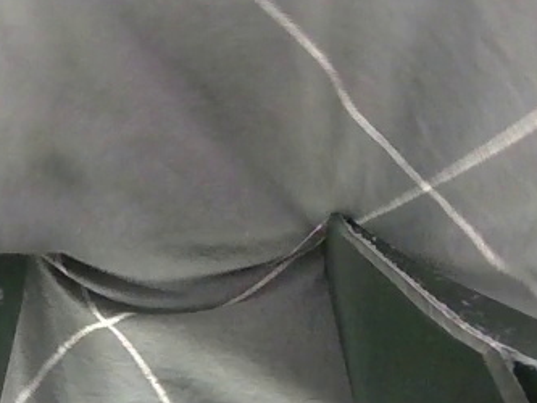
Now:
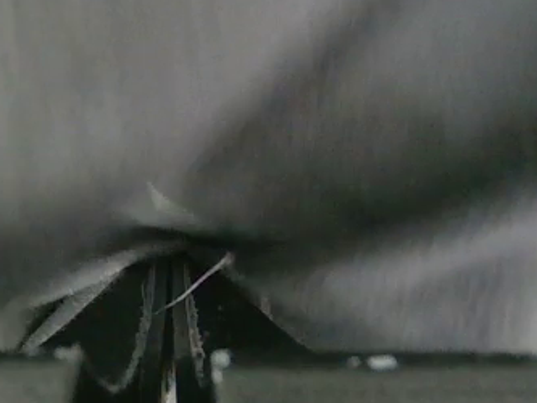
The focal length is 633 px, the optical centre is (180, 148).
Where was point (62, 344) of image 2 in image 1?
on the gripper
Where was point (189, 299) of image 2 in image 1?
on the gripper
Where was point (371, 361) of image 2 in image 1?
on the gripper
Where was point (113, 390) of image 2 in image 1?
on the gripper
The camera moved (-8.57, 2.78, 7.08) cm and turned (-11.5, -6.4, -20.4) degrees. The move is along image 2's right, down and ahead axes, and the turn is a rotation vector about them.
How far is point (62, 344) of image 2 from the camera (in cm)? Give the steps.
In image 1: it moves with the camera, so can't triangulate
Estimated depth ~ 8.0 cm
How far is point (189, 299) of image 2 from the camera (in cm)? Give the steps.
In image 1: it moves with the camera, so can't triangulate
Estimated depth ~ 9.7 cm
